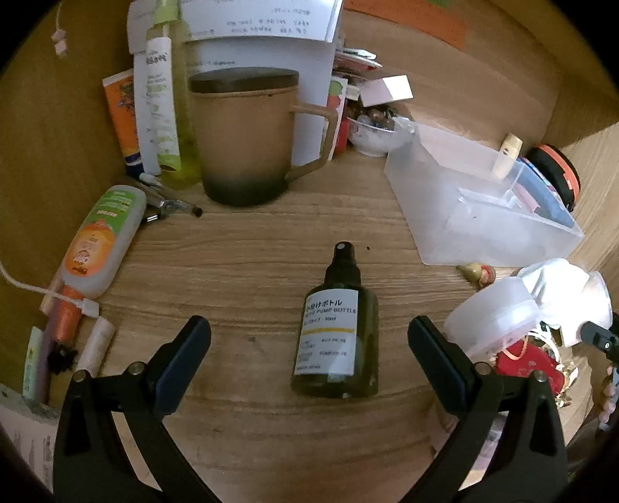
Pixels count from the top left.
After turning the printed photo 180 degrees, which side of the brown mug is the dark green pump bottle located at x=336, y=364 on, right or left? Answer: left
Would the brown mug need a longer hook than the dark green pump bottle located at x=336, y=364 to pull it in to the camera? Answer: yes
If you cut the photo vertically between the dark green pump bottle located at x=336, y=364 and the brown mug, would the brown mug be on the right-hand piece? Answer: no
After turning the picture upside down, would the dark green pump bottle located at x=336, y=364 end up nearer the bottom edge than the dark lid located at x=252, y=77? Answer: no
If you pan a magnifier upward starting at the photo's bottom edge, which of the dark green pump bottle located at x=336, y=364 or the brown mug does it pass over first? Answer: the dark green pump bottle
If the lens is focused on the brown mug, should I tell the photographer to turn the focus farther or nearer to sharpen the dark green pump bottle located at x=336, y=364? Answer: nearer
